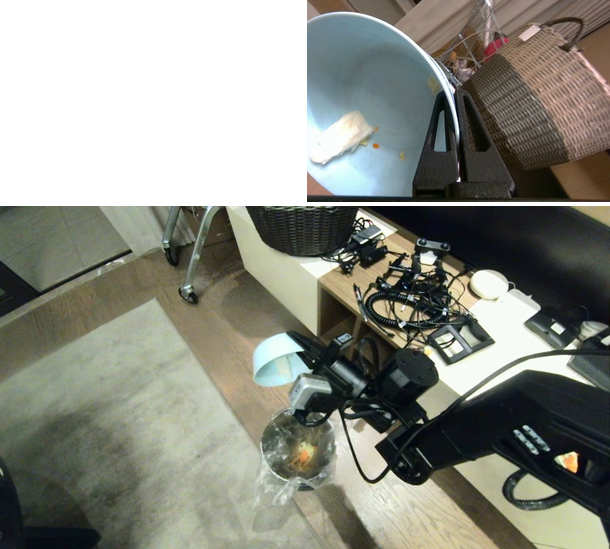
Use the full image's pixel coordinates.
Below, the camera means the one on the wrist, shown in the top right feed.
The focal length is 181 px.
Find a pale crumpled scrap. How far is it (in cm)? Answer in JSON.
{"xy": [340, 136], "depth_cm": 13.7}
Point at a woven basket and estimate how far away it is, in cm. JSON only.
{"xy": [533, 101], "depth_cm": 45.2}
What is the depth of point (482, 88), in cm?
52.9
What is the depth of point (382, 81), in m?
0.15
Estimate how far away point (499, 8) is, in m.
1.14
